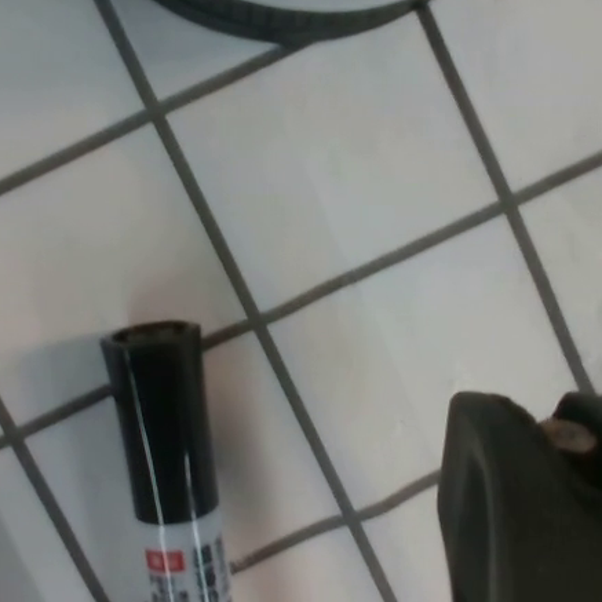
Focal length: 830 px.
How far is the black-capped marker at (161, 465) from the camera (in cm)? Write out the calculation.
Physical size ≈ 1.4 cm
Edge pixels: (128, 469), (213, 459)
Apparent size = √((213 - 128)² + (469 - 459)²) = 86 px
Distance from the camera = focal length × physical size / apparent size = 830 × 1.4 / 86 = 13.5 cm
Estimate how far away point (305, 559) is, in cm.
15.0
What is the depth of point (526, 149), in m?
0.142
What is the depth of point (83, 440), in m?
0.147
